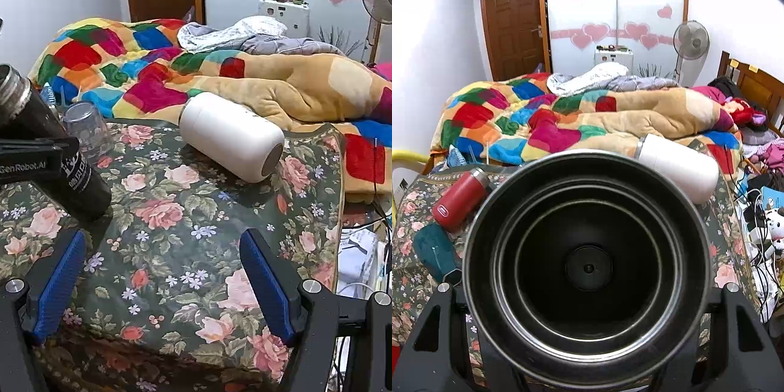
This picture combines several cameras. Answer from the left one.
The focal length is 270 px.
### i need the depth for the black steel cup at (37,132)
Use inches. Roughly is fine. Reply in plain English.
The black steel cup at (37,132) appears at a camera distance of 7 inches.

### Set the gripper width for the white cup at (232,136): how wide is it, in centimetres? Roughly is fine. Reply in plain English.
A gripper closing on the white cup at (232,136) needs an opening of about 8 centimetres.

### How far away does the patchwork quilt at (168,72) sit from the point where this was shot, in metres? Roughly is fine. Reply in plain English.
From the viewpoint of this photo, the patchwork quilt at (168,72) is 0.79 metres away.

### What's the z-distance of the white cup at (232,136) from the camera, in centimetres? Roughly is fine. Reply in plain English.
The distance from the camera to the white cup at (232,136) is 31 centimetres.

